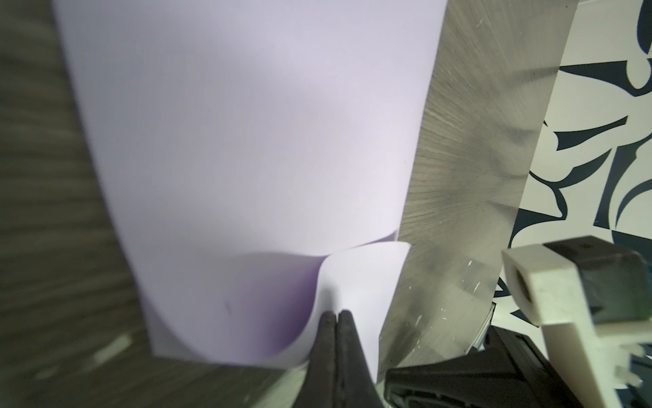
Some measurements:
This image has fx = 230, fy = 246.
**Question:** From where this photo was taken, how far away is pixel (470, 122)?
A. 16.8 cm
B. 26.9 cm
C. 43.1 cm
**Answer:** A

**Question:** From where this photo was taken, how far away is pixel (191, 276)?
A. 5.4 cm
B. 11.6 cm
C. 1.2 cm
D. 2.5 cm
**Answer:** A

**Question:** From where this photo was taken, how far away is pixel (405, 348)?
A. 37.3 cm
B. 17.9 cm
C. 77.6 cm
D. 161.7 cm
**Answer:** B

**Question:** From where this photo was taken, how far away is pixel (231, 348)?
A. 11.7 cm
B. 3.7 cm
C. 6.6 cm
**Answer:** C

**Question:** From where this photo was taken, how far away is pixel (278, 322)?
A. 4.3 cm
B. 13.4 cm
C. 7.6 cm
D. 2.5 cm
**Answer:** C

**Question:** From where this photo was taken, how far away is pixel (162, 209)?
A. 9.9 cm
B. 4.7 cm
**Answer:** B

